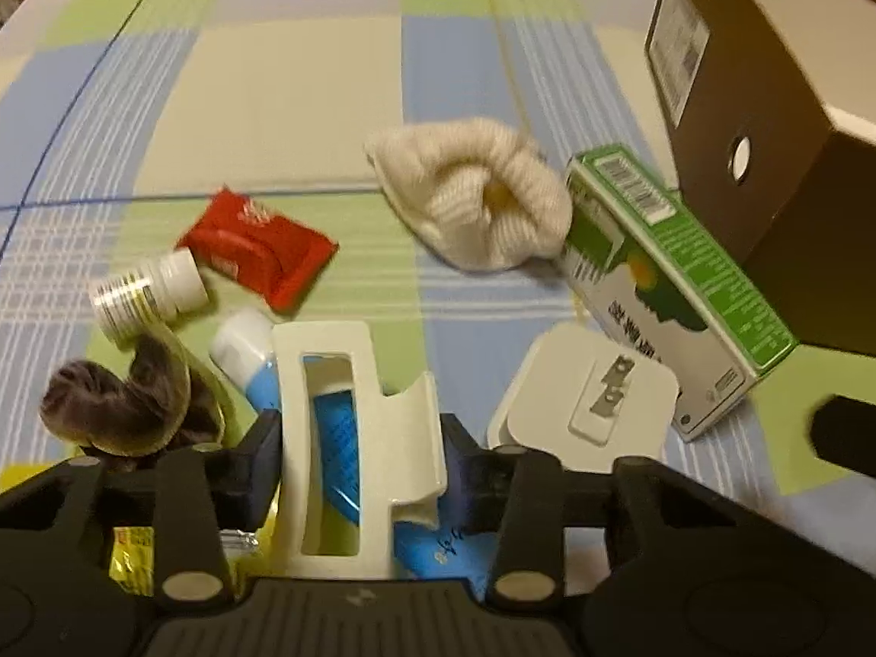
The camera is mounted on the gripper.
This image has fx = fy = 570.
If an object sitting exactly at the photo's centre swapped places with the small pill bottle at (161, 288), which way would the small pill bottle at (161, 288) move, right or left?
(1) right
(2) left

1

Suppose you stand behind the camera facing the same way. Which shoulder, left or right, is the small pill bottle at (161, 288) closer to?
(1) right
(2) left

2

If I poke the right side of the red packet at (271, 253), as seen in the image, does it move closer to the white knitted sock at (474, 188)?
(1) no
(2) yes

1

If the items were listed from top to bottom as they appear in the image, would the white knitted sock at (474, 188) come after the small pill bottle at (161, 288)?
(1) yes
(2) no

2

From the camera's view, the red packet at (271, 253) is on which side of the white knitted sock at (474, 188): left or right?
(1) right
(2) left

2

